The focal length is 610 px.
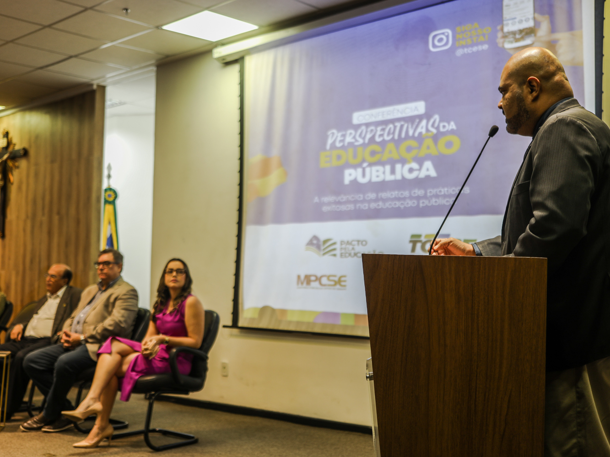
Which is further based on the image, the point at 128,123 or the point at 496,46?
the point at 128,123

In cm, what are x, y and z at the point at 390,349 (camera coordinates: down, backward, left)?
(28, -140, -20)

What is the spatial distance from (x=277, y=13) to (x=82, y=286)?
11.5ft

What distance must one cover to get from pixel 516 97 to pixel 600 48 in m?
2.11

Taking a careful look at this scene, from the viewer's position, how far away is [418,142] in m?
4.01

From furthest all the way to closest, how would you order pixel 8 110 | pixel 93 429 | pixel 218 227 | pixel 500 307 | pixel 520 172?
pixel 8 110
pixel 218 227
pixel 93 429
pixel 520 172
pixel 500 307

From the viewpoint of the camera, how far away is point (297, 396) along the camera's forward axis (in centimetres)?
449

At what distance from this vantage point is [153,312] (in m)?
4.07

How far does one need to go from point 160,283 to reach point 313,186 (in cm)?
131

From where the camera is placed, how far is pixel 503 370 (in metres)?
1.32

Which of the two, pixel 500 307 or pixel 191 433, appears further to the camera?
pixel 191 433

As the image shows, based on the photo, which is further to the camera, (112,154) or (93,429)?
(112,154)

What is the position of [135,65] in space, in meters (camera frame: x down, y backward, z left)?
(-1.59, -5.87, 1.65)

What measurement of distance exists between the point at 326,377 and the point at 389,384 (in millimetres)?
3015

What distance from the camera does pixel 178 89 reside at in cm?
558

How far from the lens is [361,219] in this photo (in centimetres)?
423

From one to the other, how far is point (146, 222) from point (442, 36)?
4939mm

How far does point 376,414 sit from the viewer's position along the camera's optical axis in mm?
1429

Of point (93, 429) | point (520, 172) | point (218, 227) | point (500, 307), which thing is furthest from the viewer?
point (218, 227)

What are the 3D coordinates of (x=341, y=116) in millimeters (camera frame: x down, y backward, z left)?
(-812, -4401, -261)

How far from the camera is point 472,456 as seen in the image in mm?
1334

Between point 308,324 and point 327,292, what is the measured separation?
290 mm

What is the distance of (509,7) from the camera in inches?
144
